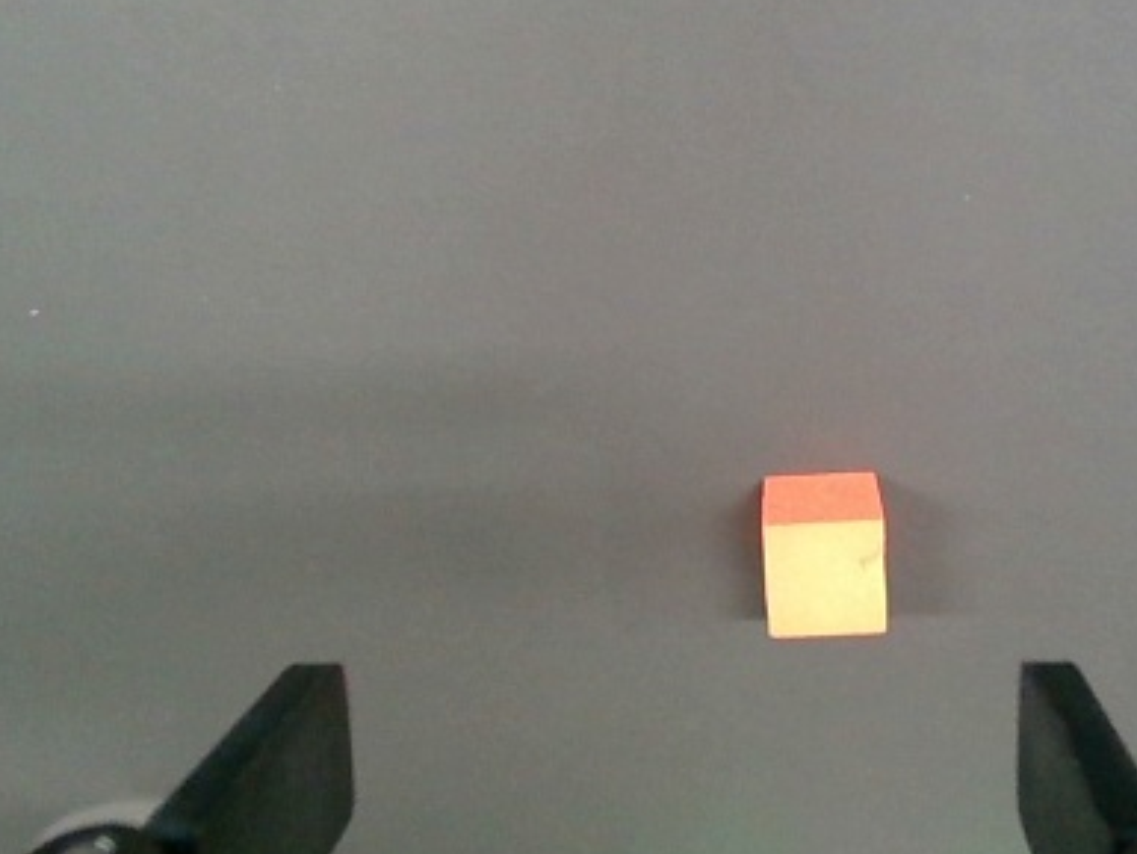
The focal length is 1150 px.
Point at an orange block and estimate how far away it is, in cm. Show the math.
Position in the image: (825, 518)
Edge pixels: (821, 474), (827, 633)
Size in pixels = √((827 - 821)² + (633 - 474)²) = 159 px
Real size ≈ 8.2 cm
Distance from the camera = focal length × real size / size in pixels = 1150 × 8.2 / 159 = 59.3 cm
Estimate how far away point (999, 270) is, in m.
0.590
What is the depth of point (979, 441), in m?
0.613
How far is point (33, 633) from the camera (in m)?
0.657
